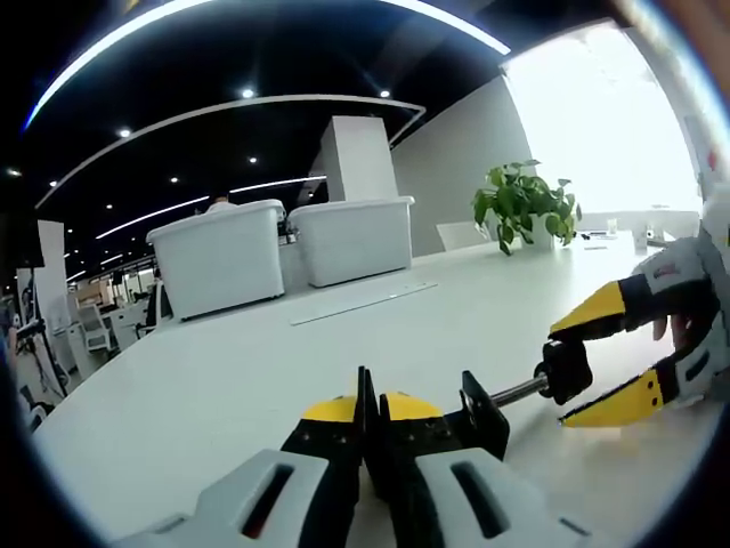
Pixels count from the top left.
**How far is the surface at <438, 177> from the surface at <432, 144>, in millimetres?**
About 512 mm.

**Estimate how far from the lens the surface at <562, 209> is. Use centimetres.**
It's 57.2 cm away.

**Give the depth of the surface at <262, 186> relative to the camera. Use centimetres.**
Its depth is about 454.8 cm.

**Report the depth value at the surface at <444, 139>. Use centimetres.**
279.7 cm or so.

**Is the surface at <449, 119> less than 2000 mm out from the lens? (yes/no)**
No

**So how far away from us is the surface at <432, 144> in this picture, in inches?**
Roughly 119.4 in.

